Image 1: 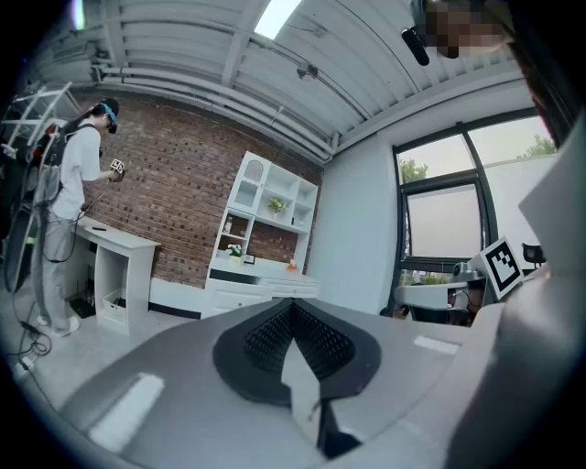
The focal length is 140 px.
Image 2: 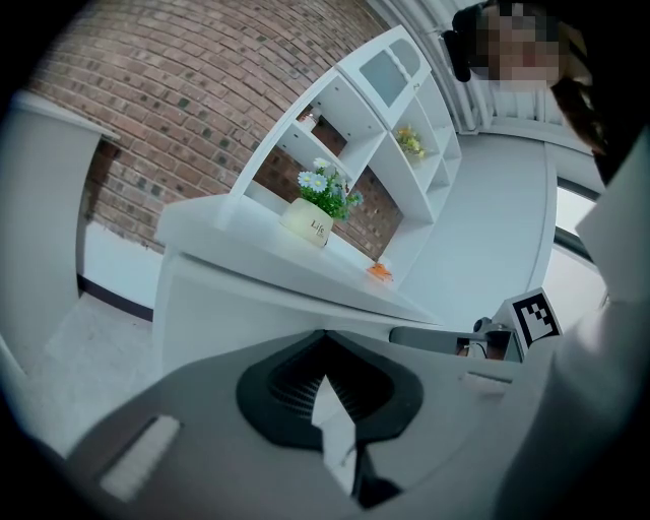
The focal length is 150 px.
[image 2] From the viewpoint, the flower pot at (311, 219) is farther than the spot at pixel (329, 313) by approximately 0.7 ft.
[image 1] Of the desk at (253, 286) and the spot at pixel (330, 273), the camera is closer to the desk at (253, 286).
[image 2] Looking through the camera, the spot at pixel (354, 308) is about 0.4 ft away.
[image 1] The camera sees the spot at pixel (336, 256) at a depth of 5.4 ft.
